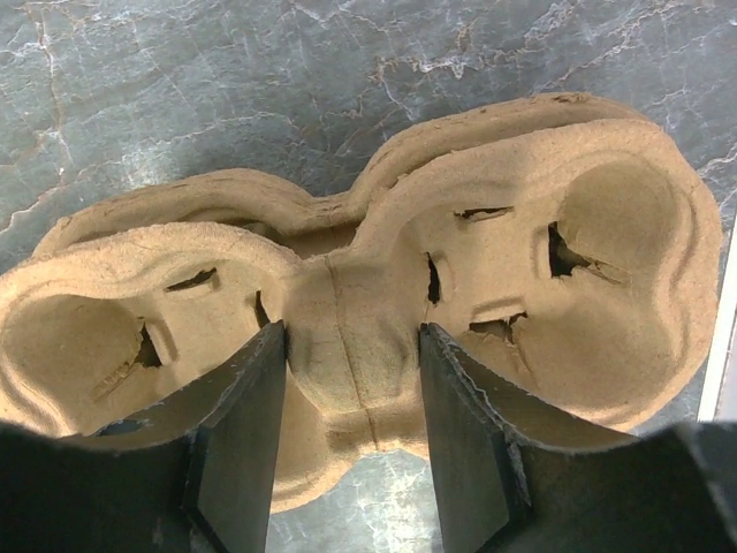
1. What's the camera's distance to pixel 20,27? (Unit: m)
The depth is 0.199 meters.
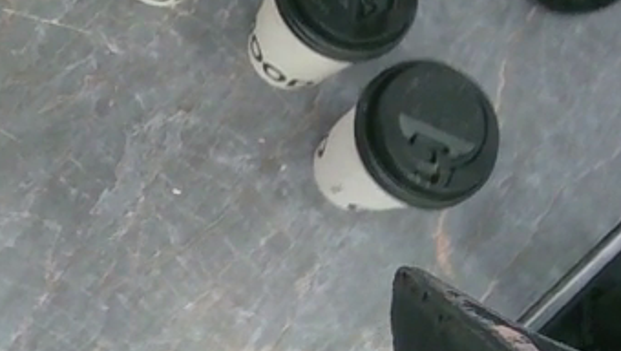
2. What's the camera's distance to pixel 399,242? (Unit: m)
The depth is 0.587 meters.
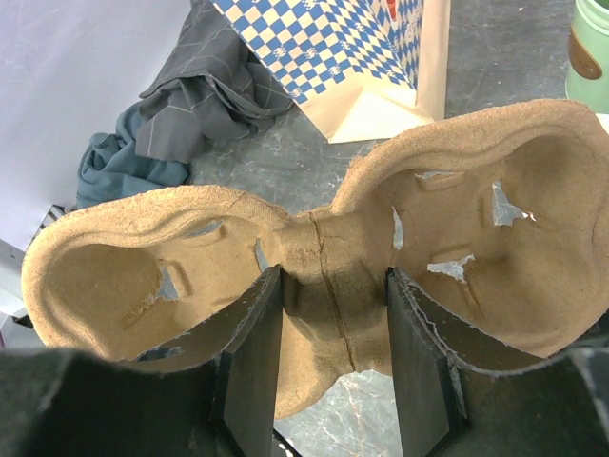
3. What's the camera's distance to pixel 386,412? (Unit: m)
The depth is 0.428 meters.
